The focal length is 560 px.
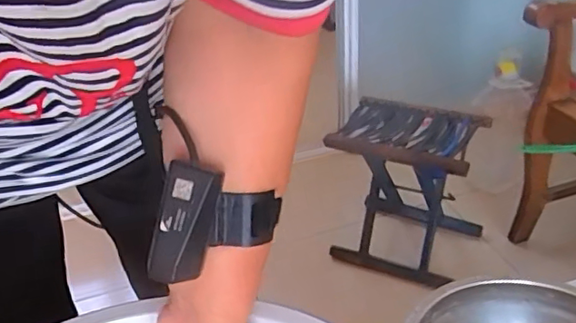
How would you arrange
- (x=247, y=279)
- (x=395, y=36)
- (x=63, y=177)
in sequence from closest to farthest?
1. (x=247, y=279)
2. (x=63, y=177)
3. (x=395, y=36)

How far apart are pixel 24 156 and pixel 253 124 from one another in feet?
0.762

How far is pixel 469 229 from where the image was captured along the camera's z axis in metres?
1.358

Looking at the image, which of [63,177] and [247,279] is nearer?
[247,279]

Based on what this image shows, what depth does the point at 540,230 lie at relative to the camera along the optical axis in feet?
4.211

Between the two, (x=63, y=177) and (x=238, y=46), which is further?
(x=63, y=177)

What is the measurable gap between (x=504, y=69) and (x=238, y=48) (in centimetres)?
113.4

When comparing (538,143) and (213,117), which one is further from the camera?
(538,143)

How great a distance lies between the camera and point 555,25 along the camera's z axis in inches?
41.53

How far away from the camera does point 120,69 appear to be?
0.923ft

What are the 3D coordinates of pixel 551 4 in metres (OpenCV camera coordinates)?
(0.493, -0.295, 1.052)

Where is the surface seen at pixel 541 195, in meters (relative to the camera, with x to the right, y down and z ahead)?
(0.564, 0.076, 1.251)

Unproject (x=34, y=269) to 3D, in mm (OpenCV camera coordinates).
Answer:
(-270, 115, 599)

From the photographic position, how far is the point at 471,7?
1.951 meters

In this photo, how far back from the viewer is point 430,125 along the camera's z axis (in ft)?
3.963

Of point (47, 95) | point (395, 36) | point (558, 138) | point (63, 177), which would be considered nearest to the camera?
point (47, 95)

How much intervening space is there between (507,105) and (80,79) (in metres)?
1.338

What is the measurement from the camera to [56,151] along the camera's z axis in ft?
1.598

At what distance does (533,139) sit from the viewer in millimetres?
1169

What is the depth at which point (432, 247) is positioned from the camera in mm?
1256

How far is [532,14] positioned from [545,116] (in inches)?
8.60

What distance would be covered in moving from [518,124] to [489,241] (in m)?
0.307

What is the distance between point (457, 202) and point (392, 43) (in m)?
0.915
